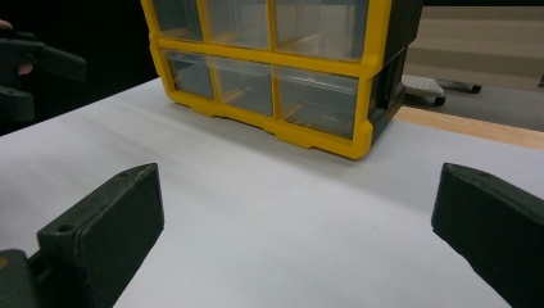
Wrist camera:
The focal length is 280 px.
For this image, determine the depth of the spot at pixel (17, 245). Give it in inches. Approx. 10.9 in.
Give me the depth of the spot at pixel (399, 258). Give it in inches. Approx. 9.2 in.
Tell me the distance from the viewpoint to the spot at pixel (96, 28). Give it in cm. Approx. 95.1 cm.
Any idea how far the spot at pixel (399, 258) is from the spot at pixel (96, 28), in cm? Approx. 113.3 cm.
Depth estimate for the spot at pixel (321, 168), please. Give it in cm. Approx. 34.2 cm.
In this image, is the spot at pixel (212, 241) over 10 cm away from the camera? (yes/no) Yes.
